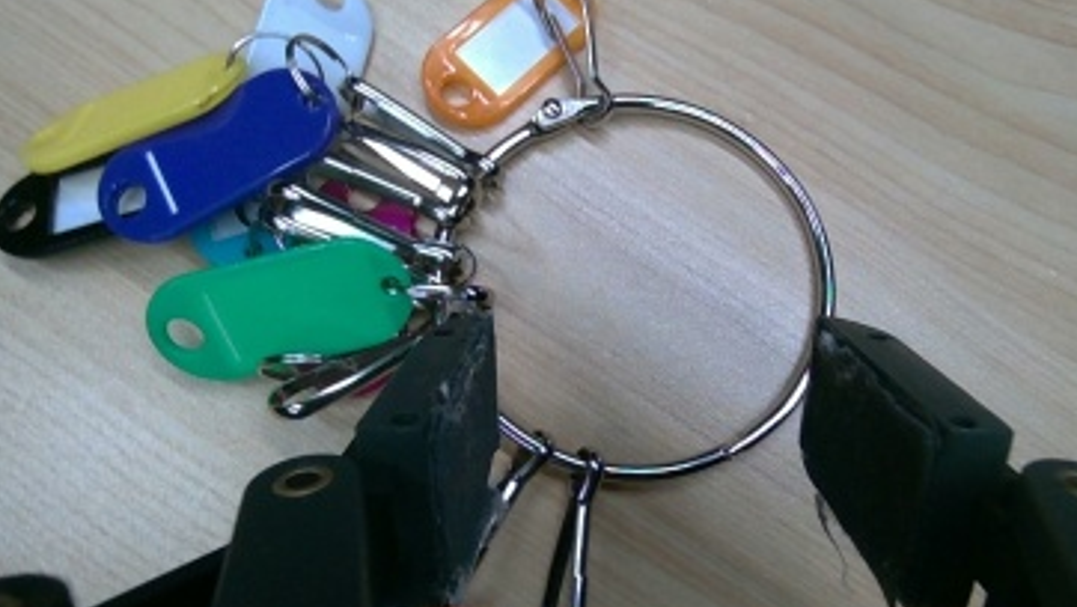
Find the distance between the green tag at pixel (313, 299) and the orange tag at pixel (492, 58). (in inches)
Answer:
2.7 in.
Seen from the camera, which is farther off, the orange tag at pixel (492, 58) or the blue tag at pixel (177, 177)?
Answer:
The orange tag.
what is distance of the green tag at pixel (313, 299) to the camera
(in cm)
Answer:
11.6 cm.
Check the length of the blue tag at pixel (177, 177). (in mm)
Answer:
47 mm.
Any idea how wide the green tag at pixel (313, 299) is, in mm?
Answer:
18 mm.
